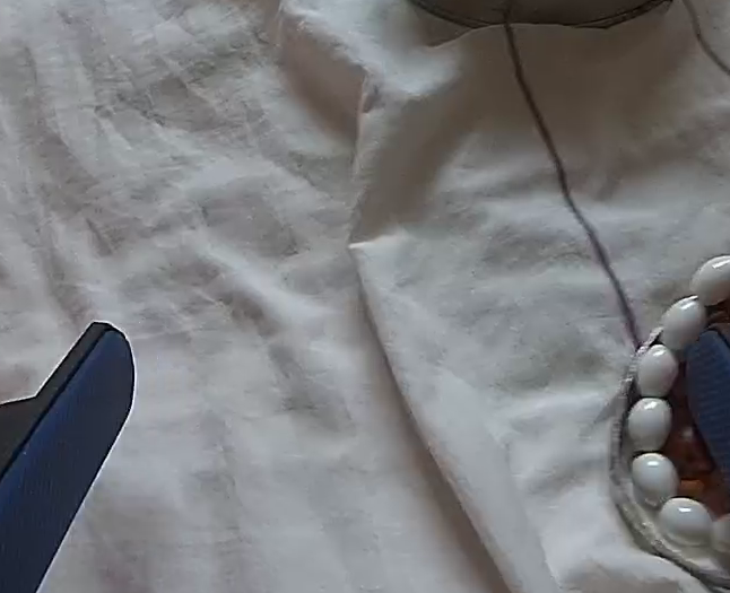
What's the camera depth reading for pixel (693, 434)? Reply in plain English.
11.3 cm, roughly.
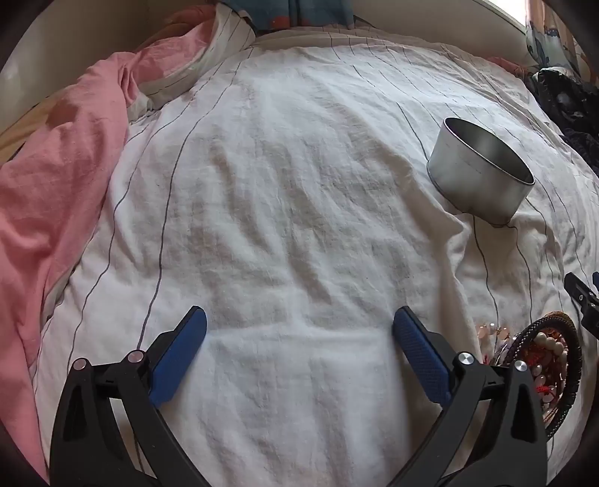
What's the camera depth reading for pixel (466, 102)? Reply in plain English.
28.2 cm, roughly.
